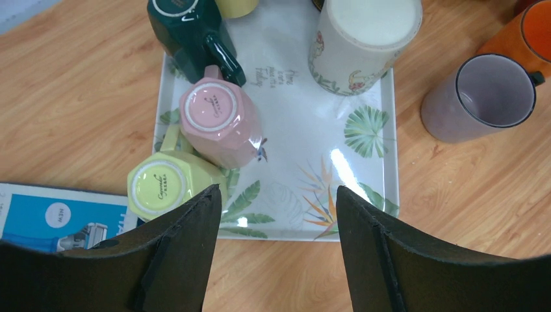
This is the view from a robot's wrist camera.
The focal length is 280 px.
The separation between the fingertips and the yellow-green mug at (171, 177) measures 13.6 cm.
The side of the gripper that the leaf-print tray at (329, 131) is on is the right.
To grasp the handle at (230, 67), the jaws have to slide left.
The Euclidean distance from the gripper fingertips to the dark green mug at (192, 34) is 22.0 cm.
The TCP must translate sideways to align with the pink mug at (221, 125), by 5.3 cm to the left.
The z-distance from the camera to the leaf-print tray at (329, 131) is 37.3 cm.
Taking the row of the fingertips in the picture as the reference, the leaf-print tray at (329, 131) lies above it.
